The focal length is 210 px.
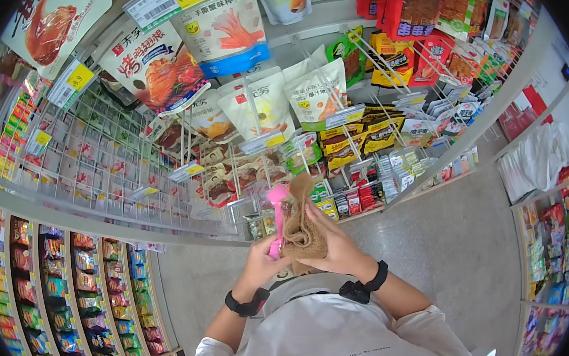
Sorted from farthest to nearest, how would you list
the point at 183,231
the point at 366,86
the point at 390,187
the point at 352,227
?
the point at 352,227, the point at 390,187, the point at 366,86, the point at 183,231

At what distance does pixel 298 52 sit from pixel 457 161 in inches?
57.21

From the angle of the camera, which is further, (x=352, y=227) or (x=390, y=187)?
(x=352, y=227)

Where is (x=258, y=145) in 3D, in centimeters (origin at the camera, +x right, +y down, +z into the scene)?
(-4.8, -6.2, 39.0)

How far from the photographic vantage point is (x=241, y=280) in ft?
1.223

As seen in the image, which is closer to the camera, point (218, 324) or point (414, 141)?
point (218, 324)

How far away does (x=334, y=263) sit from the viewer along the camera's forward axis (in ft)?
1.120

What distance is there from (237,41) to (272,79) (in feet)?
0.502

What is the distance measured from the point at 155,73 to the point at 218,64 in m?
0.141

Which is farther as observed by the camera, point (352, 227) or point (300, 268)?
point (352, 227)

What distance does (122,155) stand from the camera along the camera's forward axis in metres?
0.476

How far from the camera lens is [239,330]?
1.136 ft

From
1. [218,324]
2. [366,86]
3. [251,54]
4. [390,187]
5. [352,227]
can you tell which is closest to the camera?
[218,324]

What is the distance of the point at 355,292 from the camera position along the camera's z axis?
0.346m

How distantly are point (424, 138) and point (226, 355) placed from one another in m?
1.068

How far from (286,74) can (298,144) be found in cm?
31.0

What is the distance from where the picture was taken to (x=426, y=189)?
128.3cm

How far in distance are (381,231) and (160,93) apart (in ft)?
5.077

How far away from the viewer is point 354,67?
0.633m

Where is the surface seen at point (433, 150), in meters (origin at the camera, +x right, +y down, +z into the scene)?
(1.110, -0.215, 1.255)

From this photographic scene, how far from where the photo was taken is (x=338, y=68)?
1.547 ft

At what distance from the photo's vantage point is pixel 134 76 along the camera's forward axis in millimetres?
312

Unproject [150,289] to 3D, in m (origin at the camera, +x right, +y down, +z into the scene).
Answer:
(-1.176, 0.956, 1.346)
